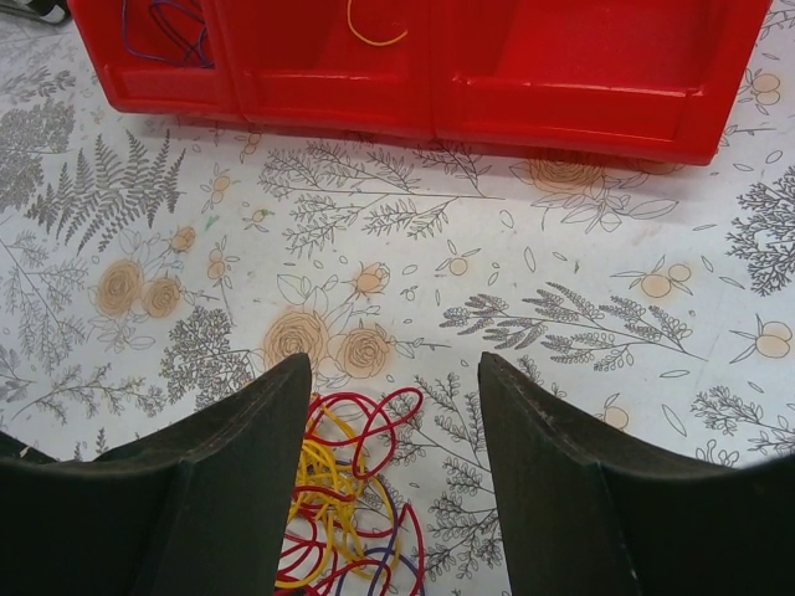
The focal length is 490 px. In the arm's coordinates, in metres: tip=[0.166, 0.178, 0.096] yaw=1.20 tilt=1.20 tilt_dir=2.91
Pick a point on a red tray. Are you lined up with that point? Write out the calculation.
Red tray: pixel (528, 92)
Where the gripper would land if it went straight down: (460, 397)
Gap right in the image ≈ 0.046 m
Gap up in the image ≈ 0.122 m
Image right, in the arm's axes = (cos(yaw), sin(yaw)) = (cos(1.20), sin(1.20)) = (0.362, 0.932)
Image up, in the arm's axes = (-sin(yaw), cos(yaw)) = (-0.932, 0.362)
Move = gap right * image right + gap up * image up = 0.046 * (0.362, 0.932) + 0.122 * (-0.932, 0.362) = (-0.097, 0.087) m
Target = tip + move = (0.166, 0.178) + (-0.097, 0.087) = (0.069, 0.265) m
Distance to move = sqrt((-0.097)^2 + 0.087^2) = 0.130 m
Lined up (within 0.02 m)? 0.130 >= 0.02, so no
